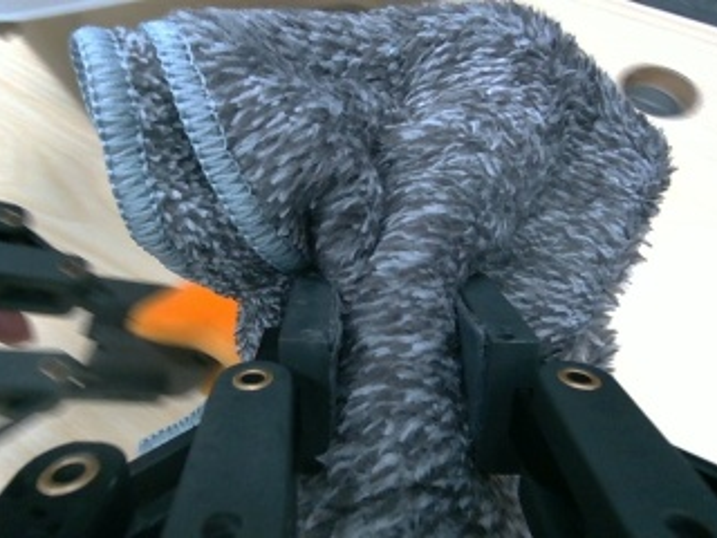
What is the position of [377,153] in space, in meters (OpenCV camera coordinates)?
(0.004, -0.022, 0.093)

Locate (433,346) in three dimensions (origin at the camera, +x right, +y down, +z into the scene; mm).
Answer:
(13, 13, 83)

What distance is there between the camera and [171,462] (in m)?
0.066

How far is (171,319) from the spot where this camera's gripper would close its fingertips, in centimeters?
6.0

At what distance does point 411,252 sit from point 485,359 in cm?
2.3

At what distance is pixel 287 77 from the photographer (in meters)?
0.085

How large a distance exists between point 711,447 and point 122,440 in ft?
0.879

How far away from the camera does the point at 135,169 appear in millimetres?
80

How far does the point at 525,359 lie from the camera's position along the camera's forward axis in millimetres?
74

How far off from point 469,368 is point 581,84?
0.072 m

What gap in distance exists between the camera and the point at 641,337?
0.802 feet

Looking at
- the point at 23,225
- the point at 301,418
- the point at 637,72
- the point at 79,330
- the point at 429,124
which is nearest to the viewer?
the point at 301,418

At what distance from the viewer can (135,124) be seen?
79 millimetres

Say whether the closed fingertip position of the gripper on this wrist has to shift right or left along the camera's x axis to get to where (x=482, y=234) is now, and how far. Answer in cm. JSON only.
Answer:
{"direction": "right", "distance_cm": 1.8}

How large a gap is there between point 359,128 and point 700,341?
9.26 inches

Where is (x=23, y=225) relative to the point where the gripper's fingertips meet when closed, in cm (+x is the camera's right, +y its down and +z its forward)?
(-10.4, -1.9, 2.7)

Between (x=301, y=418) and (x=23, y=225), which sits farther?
(x=23, y=225)

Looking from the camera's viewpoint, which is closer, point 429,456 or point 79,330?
point 429,456

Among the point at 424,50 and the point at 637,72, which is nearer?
the point at 424,50

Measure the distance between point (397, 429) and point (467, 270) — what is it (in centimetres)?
3.2

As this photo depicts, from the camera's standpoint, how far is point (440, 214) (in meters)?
0.088

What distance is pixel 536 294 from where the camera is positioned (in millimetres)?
98

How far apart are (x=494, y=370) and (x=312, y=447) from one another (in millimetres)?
30

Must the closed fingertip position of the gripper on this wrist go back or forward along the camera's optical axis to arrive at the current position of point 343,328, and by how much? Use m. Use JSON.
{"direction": "back", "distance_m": 0.027}

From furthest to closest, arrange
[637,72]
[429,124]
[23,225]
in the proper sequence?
[637,72] > [23,225] > [429,124]

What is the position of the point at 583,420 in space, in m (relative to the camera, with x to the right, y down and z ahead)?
(0.028, 0.019, 0.062)

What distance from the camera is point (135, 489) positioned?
2.42 inches
